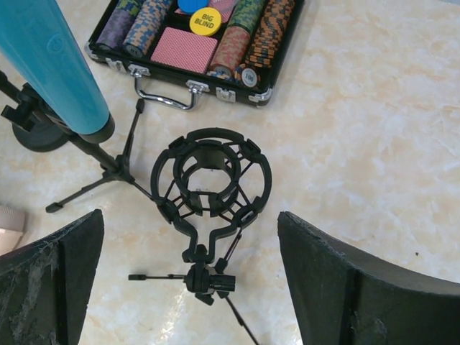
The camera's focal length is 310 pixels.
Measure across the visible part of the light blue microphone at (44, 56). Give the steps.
Real size ~ 3.1 cm
Opposite edges: (23, 76), (70, 33)
Apparent size = sqrt((70 - 23)**2 + (76 - 33)**2) = 64 px
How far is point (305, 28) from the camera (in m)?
0.486
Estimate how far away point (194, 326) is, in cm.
38.1
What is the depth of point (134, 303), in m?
0.399
